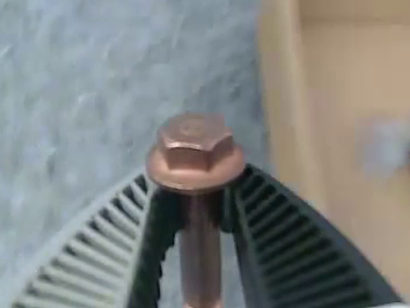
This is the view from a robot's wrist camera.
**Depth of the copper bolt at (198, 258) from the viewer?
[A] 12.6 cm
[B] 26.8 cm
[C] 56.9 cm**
[A]

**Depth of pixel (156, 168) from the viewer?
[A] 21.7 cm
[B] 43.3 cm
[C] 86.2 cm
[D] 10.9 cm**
[D]

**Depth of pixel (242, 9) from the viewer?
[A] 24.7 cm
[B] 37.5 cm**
[A]

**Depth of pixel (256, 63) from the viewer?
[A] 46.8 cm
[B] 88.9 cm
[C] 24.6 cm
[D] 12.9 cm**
[C]

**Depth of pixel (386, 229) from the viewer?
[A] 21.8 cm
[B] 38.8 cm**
[A]

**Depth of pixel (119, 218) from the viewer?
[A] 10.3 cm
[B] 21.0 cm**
[A]

